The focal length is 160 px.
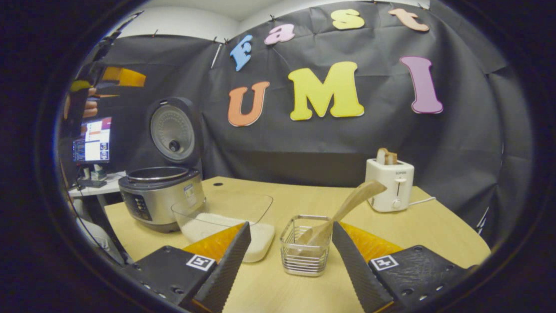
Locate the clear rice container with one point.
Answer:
(225,223)

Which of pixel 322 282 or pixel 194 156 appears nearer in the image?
pixel 322 282

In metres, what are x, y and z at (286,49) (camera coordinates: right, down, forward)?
(0.037, -0.742, 0.806)

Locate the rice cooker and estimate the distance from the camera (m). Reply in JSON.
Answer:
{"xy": [161, 197], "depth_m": 0.308}

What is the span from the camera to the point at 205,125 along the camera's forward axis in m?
1.189

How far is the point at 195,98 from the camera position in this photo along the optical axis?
3.933 ft

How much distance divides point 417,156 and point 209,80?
161.5 centimetres

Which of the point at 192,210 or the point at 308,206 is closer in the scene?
the point at 192,210

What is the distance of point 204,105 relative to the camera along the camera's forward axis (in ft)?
4.064

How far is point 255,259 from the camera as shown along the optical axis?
0.246 m

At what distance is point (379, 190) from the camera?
0.582ft

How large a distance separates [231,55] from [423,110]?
1.423 metres

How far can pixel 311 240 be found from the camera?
0.685 ft

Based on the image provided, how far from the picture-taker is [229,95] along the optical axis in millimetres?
1088

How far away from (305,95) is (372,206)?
2.036 feet

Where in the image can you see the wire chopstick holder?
(304, 250)

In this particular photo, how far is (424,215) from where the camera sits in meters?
0.308

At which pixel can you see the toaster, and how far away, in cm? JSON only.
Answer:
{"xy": [390, 185], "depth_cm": 38.6}

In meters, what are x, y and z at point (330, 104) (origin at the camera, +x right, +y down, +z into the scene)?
(0.230, -0.263, 0.669)

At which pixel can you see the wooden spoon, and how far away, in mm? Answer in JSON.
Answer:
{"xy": [349, 205], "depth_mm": 190}

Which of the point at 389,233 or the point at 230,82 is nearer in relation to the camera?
the point at 389,233

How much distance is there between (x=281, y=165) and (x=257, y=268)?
63.6 centimetres

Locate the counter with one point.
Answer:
(422, 229)
